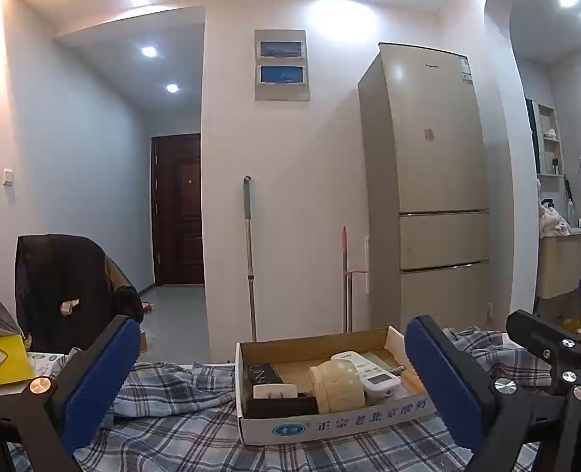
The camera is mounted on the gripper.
The camera sees the shallow cardboard box at pixel 326,428 at a depth of 273 millimetres.
The difference in camera distance, the white remote at pixel 370,375 minus the cream round jar at pixel 335,389, is 60 millimetres.
The camera sees the plaid cloth at pixel 223,471 at a depth of 224 millimetres.
The 3D distance between the cream round jar at pixel 335,389 and the fridge at pixel 427,196 comes to 1209 millimetres.
Comparing how far the black box at pixel 274,376 and the dark chair at pixel 62,284 are from the camera, the nearer is the black box.
Between the spot at pixel 227,82 and the fridge at pixel 427,196, the greater distance from the camera belongs to the spot at pixel 227,82.
